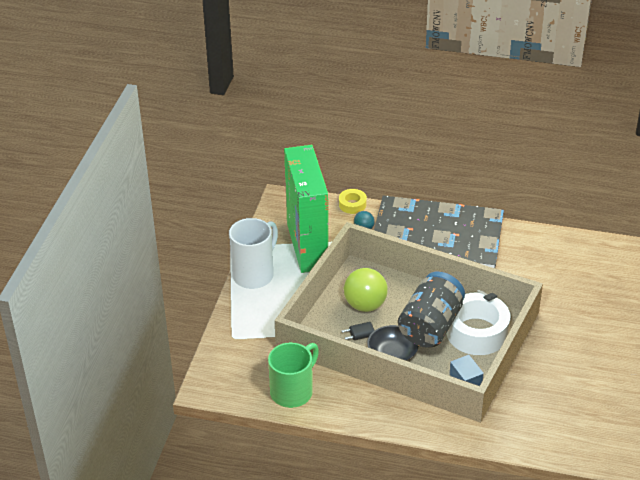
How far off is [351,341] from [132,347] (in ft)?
2.27

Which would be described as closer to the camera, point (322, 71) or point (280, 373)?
point (280, 373)

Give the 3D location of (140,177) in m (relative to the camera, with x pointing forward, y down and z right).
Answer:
(2.814, -0.133, -0.382)

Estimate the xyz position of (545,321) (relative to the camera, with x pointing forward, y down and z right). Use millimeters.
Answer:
(2467, 152, 420)

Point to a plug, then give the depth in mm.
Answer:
[359, 331], 2422 mm

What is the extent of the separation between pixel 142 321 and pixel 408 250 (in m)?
0.74

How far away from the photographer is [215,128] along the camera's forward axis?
4.28 m

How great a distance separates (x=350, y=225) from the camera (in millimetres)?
2562

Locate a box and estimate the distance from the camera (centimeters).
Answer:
[306,205], 246.1 centimeters

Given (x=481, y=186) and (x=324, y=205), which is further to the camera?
(x=481, y=186)

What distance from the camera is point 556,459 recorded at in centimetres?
222.3

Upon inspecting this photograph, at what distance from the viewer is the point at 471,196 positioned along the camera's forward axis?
4011 mm

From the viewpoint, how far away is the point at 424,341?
2.34 m

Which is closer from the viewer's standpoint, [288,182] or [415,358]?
[415,358]

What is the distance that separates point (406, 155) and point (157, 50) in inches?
40.86

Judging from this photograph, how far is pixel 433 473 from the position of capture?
3223mm

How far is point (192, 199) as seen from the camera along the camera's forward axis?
13.175 feet

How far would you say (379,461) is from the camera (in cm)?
325.3

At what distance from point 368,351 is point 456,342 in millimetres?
188
